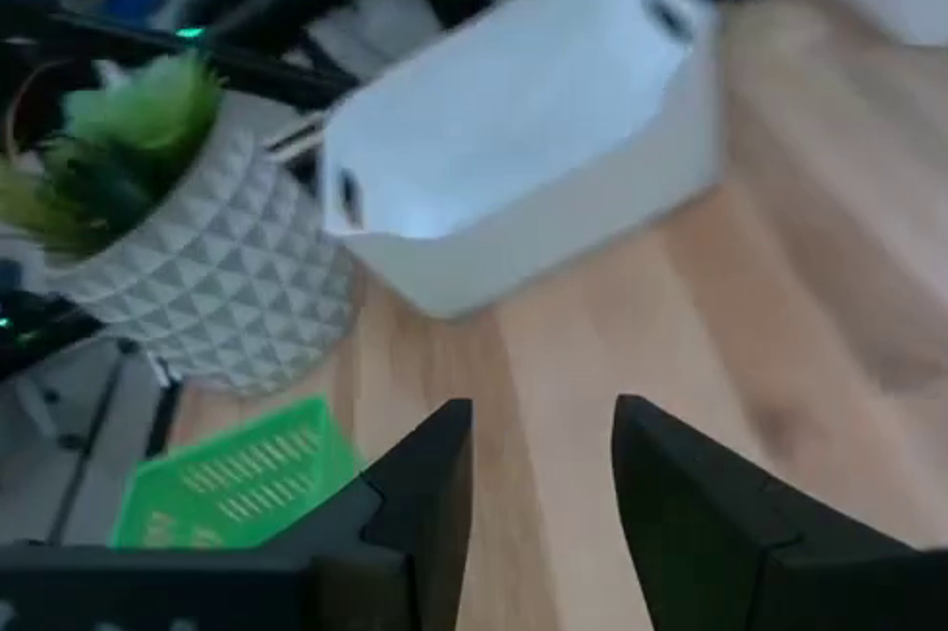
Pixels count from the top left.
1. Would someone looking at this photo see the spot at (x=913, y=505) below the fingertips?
Yes.
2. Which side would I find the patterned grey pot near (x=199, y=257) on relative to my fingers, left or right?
Left.
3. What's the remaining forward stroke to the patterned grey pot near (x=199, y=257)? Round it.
22 centimetres.
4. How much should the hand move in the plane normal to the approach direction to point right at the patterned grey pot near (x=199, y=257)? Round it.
Left 16 centimetres, then down 3 centimetres.
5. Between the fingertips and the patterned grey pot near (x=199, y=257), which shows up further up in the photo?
The patterned grey pot near (x=199, y=257).
